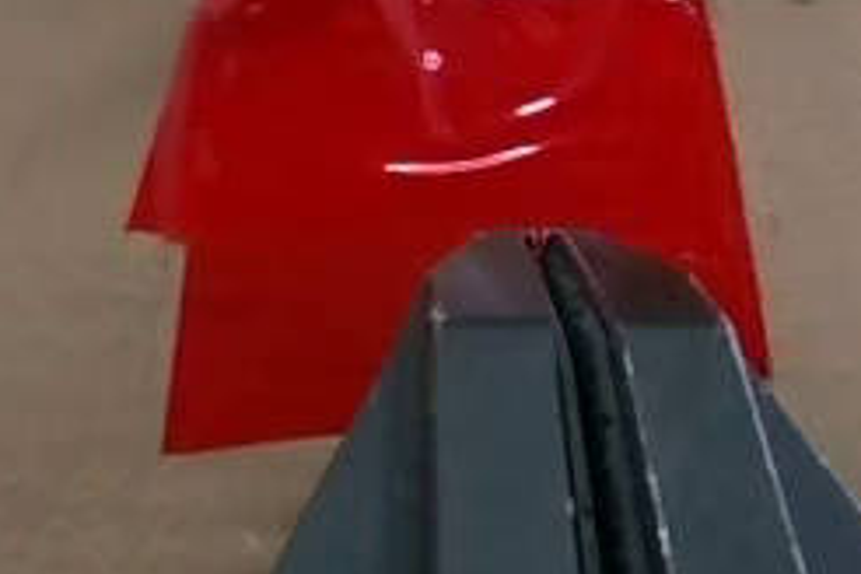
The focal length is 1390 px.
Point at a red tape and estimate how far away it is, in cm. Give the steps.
Pixel: (372, 117)
Edge pixels: (131, 225), (730, 136)
Apparent span = sqrt((730 - 131)^2 + (225 - 136)^2) = 606 px
Actual span: about 5.3 cm
Depth = focal length * actual span / apparent span = 1390 * 5.3 / 606 = 12.2 cm
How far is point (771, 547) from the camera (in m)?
0.064
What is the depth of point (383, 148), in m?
0.121
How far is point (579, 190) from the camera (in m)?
0.119
